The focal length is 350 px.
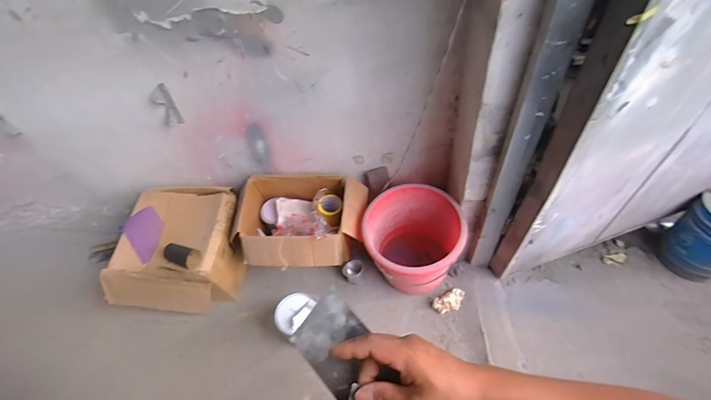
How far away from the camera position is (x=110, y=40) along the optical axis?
108.9 centimetres

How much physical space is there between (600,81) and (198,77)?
3.763 feet

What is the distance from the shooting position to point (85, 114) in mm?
1319

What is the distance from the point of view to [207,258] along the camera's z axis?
1.31m

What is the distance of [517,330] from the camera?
1.40 m

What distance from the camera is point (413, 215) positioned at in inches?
62.87

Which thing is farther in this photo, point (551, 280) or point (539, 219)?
point (551, 280)

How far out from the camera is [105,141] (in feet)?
4.63

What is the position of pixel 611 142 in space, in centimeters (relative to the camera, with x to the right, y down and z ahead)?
(70.3, -15.8, 95.9)

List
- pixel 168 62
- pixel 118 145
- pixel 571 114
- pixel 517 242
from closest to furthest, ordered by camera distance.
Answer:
pixel 571 114, pixel 168 62, pixel 517 242, pixel 118 145

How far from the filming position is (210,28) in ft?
3.41

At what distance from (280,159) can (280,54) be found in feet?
1.54

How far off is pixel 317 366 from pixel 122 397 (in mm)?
1393

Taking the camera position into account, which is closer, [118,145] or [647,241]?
[118,145]

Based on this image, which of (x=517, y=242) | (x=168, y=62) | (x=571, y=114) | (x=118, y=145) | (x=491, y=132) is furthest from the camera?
(x=118, y=145)

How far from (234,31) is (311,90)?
28.9 cm

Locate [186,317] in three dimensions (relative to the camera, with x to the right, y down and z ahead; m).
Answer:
(-0.705, 0.490, 1.460)

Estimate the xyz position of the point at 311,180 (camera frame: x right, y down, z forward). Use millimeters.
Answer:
(-184, -82, 1468)

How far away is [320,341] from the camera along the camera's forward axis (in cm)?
38.1

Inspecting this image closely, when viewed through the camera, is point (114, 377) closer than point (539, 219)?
No

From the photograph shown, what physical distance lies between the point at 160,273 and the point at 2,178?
3.327 ft

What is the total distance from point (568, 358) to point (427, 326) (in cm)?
56.8

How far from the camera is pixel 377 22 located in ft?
3.42
